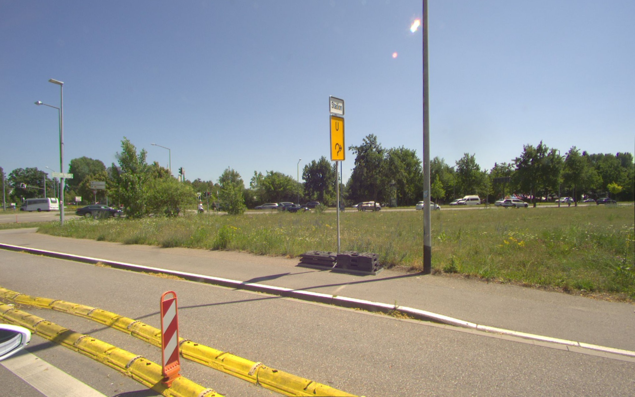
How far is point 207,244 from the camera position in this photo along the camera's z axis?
1011 cm

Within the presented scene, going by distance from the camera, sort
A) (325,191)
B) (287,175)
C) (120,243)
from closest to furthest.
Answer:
(120,243) < (287,175) < (325,191)

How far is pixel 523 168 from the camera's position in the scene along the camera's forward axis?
54.2 metres

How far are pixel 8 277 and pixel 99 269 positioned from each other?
162 centimetres

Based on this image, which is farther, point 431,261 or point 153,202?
point 153,202

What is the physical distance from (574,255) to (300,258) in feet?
21.8

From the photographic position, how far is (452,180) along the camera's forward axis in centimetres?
7987

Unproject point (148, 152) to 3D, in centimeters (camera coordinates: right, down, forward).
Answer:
(-1308, -384, 2509)

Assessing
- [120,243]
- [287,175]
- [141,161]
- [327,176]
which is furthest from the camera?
[287,175]

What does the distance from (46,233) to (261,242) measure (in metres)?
13.1

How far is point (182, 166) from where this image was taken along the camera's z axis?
4366cm

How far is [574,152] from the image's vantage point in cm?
5674

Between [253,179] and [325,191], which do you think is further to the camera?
[325,191]

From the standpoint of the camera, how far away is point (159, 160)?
72.8m

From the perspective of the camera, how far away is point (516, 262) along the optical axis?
6721mm

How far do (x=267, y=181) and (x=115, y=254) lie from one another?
6041 cm

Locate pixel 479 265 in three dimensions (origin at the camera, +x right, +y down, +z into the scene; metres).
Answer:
(3.10, 1.12, 6.23)

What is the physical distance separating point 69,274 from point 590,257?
11289 mm

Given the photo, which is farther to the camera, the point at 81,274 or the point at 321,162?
the point at 321,162

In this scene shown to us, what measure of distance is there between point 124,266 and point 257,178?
62.3 m

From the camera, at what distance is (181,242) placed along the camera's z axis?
10839 mm

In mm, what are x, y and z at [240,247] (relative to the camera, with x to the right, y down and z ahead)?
(-2300, 1229, 9677)

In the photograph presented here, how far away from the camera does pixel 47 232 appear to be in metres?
16.6
